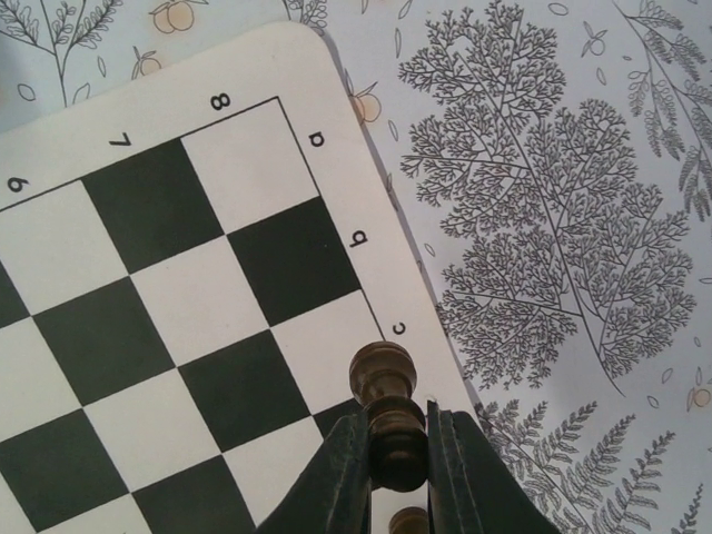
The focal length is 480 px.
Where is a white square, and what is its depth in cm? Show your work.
Location: (246, 156)
Edges: (230, 119), (269, 215)
Size in the image = √((269 − 230)² + (215 − 119)²) = 104 px
Real size ≈ 3.6 cm
Depth = focal length × real size ÷ size in the image = 480 × 3.6 ÷ 104 = 16.6 cm
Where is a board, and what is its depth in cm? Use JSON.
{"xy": [170, 269], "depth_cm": 16.9}
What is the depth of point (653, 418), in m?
0.196
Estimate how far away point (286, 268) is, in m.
0.173
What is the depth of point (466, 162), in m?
0.176
